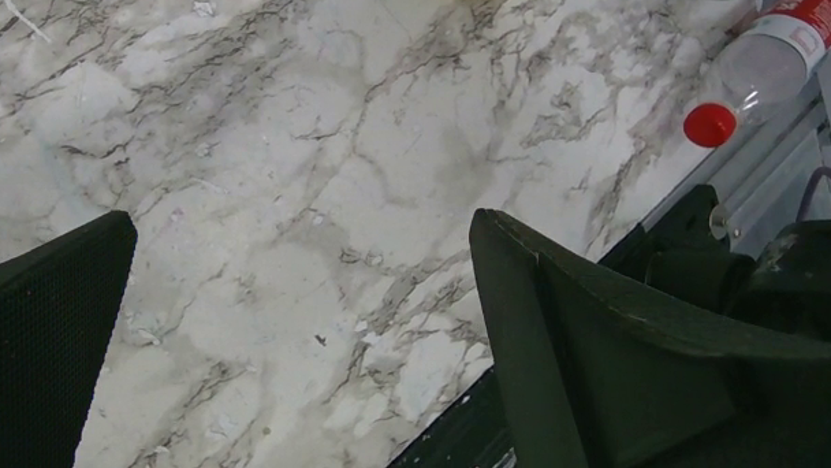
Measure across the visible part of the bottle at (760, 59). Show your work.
True size ≈ 6.3 cm
Opposite edges: (740, 37), (794, 95)
Apparent size = sqrt((794 - 740)^2 + (95 - 37)^2) = 79 px
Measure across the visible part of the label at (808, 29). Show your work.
True size ≈ 5.4 cm
Opposite edges: (777, 0), (827, 48)
Apparent size = sqrt((827 - 777)^2 + (48 - 0)^2) = 69 px
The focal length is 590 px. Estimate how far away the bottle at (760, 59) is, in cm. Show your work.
Depth = focal length * true size / apparent size = 590 * 6.3 / 79 = 47.1 cm
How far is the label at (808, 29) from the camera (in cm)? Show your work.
Depth = focal length * true size / apparent size = 590 * 5.4 / 69 = 46.2 cm
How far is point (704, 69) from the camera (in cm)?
50.4
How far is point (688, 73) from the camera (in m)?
0.49
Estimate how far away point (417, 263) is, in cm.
35.3
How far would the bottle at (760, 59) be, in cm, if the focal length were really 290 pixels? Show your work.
Depth = focal length * true size / apparent size = 290 * 6.3 / 79 = 23.1 cm
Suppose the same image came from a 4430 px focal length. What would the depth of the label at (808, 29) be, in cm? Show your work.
Depth = focal length * true size / apparent size = 4430 * 5.4 / 69 = 346.7 cm
